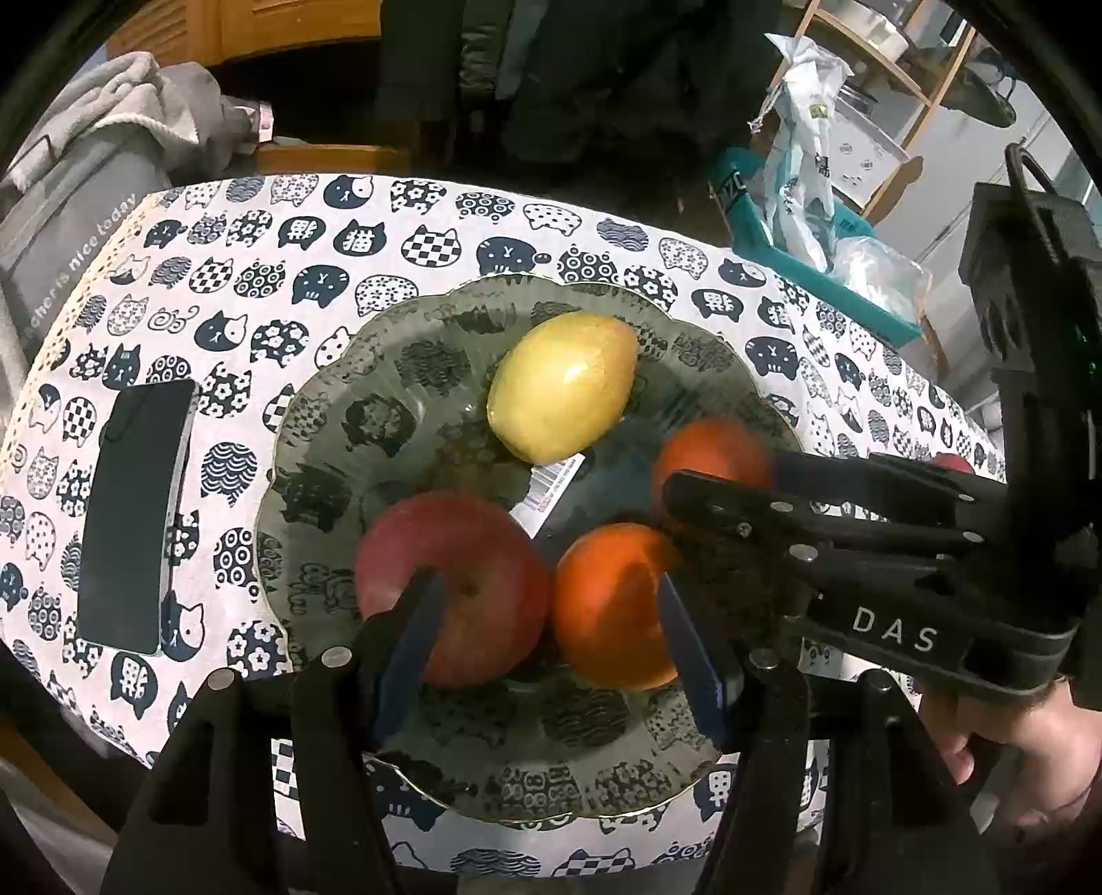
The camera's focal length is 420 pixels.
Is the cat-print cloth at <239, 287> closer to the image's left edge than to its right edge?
yes
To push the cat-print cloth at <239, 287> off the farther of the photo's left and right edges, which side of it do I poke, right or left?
left
